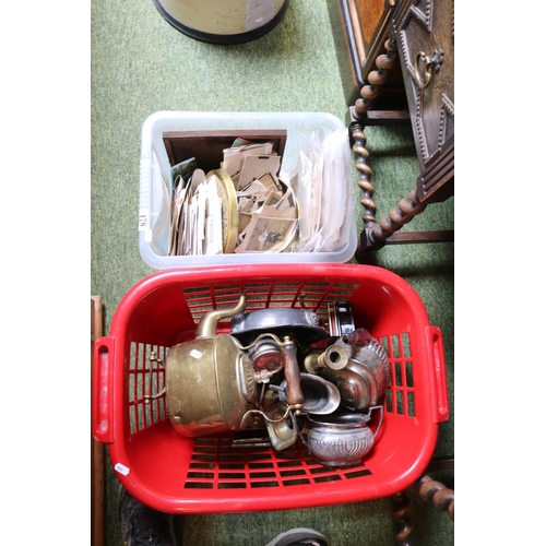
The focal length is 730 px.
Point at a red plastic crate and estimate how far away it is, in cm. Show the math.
Location: (262, 467)
Edges: (95, 405), (442, 376)
Span in the image = √((442 - 95)² + (405 - 376)²) = 348 px
True span ≈ 63.7 cm
Depth = focal length × true span / span in the image = 730 × 63.7 / 348 = 133.6 cm
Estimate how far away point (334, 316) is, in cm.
148.4
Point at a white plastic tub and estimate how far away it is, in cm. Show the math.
Location: (228, 122)
Edges: (141, 188), (348, 175)
Span in the image = √((348 - 141)² + (188 - 175)²) = 207 px
True span ≈ 41.0 cm
Depth = focal length × true span / span in the image = 730 × 41.0 / 207 = 144.6 cm
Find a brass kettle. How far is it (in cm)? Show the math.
Location: (222, 381)
Edges: (166, 384), (299, 376)
Span in the image = √((299 - 166)² + (384 - 376)²) = 133 px
True span ≈ 23.1 cm
Depth = focal length × true span / span in the image = 730 × 23.1 / 133 = 126.8 cm
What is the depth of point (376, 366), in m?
1.387
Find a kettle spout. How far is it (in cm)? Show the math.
Location: (216, 317)
Edges: (196, 334), (246, 298)
Span in the image = √((246 - 196)² + (334 - 298)²) = 62 px
True span ≈ 11.4 cm
Depth = focal length × true span / span in the image = 730 × 11.4 / 62 = 134.2 cm
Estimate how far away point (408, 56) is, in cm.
135.4
